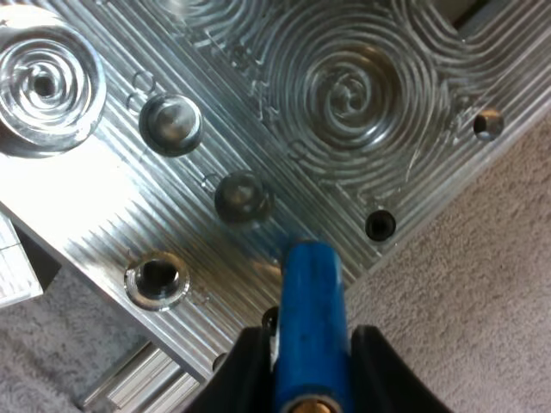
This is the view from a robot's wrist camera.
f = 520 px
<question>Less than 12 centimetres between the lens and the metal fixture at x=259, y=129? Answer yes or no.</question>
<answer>no</answer>
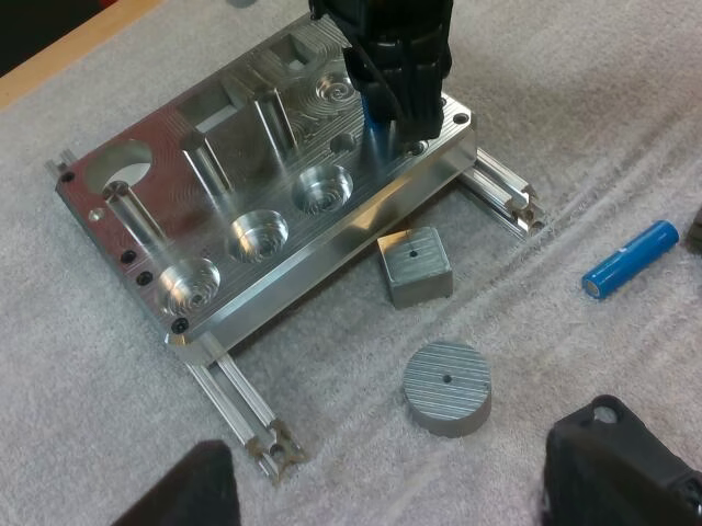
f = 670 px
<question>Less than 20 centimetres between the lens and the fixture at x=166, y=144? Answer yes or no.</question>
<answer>no</answer>
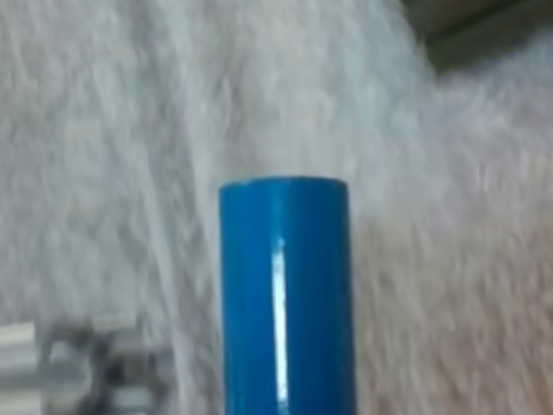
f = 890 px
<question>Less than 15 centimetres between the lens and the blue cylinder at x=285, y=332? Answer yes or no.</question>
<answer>yes</answer>
